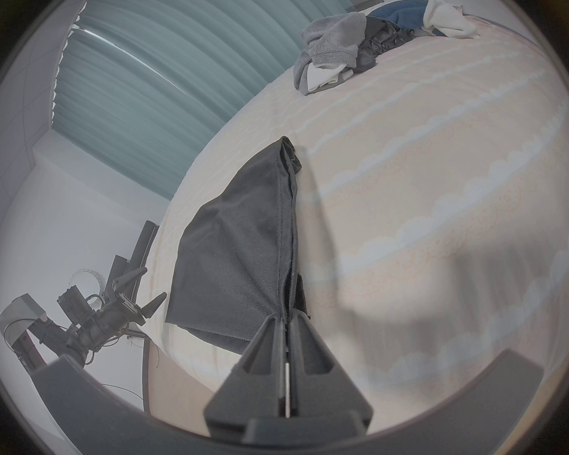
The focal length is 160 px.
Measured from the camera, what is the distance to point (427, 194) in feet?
0.284

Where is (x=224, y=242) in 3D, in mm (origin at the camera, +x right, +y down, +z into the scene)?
(-73, 19, 187)

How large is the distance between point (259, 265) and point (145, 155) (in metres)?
2.407

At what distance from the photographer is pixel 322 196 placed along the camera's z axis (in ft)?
0.488

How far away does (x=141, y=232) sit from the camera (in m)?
1.780

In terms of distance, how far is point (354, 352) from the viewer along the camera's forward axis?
7.6 cm

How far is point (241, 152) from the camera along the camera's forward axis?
1.248ft

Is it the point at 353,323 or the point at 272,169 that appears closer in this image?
the point at 353,323

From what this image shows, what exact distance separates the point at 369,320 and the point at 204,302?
17.8cm

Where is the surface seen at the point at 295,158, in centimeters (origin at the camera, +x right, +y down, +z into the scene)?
(1.3, -8.1, 17.8)

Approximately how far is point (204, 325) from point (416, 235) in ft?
0.714

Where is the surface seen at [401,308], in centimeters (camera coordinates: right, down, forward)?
(6.7, 4.5, 7.2)

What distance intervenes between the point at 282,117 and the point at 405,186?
32.0 centimetres

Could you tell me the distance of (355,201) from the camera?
4.84 inches

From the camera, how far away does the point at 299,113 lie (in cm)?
27.3

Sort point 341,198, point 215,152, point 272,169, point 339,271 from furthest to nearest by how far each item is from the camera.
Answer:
point 215,152 → point 272,169 → point 341,198 → point 339,271

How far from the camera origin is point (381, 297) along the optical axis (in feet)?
0.270

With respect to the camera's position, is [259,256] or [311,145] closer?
[259,256]

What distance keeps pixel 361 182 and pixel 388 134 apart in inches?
2.55

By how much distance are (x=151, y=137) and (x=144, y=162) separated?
1.443 feet

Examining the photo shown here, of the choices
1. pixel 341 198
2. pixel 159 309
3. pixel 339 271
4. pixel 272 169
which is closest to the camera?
pixel 339 271

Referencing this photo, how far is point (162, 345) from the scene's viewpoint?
0.252 metres

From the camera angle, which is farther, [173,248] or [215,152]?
[215,152]
